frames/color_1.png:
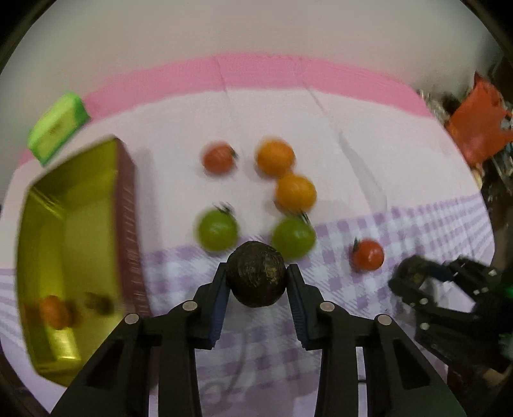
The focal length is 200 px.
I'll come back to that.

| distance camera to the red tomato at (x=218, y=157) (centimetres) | 18.2 |
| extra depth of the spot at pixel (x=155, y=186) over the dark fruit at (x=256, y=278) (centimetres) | 8.8 |
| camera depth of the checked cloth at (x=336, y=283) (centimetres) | 16.5 |
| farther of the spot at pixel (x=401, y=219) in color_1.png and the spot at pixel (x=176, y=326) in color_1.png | spot at pixel (x=401, y=219) in color_1.png |
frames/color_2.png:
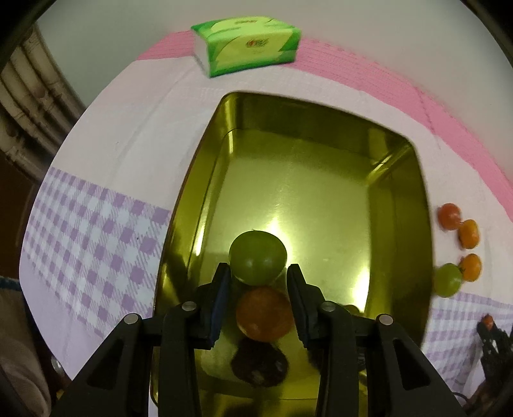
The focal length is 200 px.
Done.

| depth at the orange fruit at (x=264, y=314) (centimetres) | 10.1 |
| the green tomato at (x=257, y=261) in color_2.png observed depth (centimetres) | 10.3 |
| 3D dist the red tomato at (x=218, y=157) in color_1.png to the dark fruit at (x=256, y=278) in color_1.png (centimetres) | 12.5 |
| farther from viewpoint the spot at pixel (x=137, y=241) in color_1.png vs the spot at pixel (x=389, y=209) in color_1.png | spot at pixel (x=389, y=209) in color_1.png |
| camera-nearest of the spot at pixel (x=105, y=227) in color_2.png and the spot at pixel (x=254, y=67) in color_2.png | spot at pixel (x=105, y=227) in color_2.png |
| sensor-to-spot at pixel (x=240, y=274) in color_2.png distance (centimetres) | 10.5 |
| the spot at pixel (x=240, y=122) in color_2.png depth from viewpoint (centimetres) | 16.6 |
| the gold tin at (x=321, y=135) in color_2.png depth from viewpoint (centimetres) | 16.4 |
